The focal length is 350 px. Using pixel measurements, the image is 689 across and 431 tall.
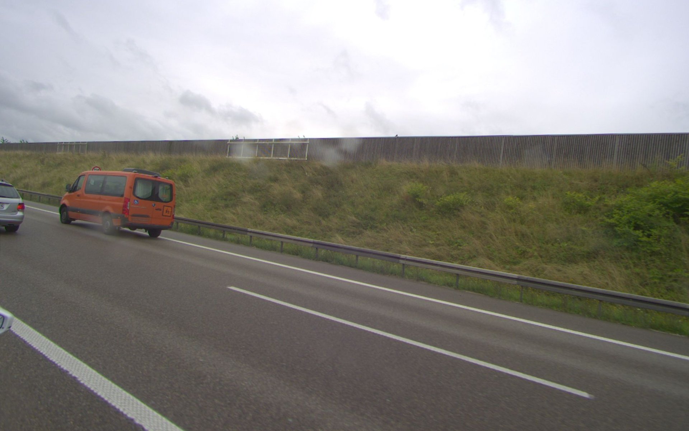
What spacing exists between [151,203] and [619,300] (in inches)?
583

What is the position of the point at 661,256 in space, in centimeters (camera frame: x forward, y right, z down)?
(1329, 1184, 112)

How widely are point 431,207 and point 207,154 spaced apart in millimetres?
28283

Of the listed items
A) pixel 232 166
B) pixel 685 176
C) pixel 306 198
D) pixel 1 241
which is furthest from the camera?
pixel 232 166

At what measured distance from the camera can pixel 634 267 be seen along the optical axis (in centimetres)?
1305

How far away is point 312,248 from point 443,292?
7421mm

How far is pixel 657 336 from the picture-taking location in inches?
321

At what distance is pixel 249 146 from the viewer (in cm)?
3524

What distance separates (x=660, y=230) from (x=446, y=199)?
8.63 meters

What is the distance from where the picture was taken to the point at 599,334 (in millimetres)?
7423

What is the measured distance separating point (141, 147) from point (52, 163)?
17.6 meters

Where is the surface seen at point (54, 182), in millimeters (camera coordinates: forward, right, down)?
(41521, -34259, -4746)

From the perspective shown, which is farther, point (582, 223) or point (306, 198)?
point (306, 198)

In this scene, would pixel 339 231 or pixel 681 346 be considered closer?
pixel 681 346

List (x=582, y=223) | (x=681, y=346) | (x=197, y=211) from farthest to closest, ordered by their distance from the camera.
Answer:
(x=197, y=211)
(x=582, y=223)
(x=681, y=346)

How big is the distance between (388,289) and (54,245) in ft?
28.7

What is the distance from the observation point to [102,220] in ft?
44.1

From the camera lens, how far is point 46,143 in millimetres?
62018

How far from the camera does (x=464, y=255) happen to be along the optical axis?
624 inches

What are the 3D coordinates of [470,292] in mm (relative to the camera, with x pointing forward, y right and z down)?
(11554, 4075, 2120)

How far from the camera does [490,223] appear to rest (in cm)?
1678

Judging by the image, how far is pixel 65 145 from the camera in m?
57.7

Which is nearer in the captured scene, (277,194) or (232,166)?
(277,194)
